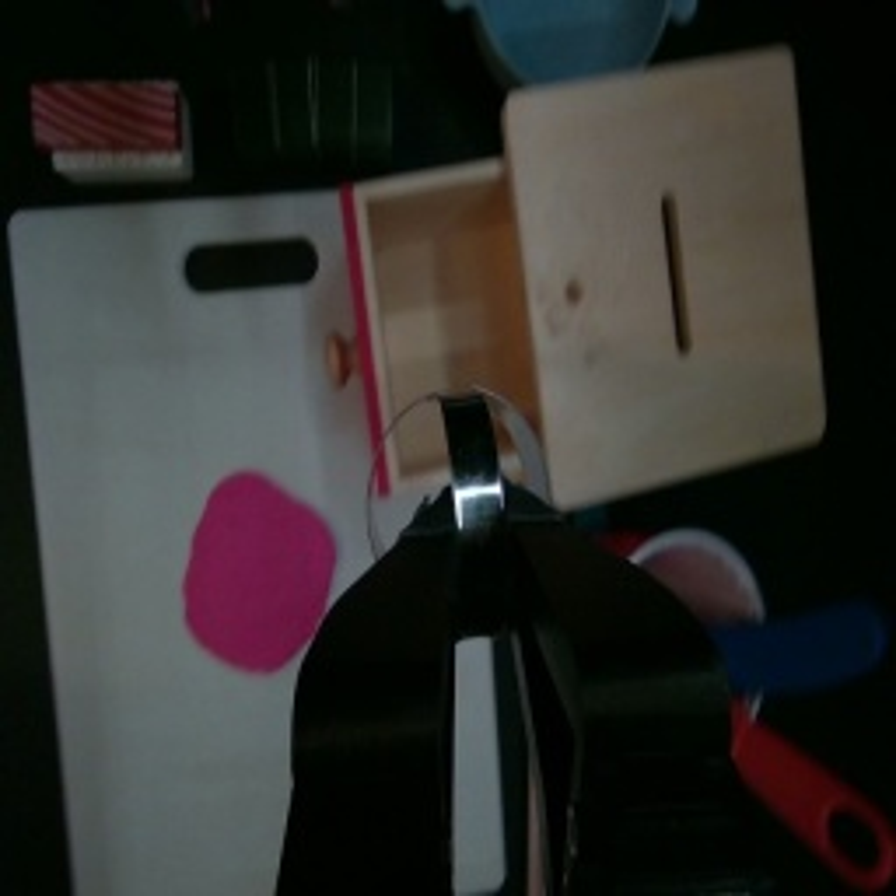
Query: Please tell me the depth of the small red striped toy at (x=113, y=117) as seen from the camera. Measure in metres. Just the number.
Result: 0.310
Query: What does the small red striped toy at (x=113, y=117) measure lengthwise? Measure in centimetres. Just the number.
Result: 8.4
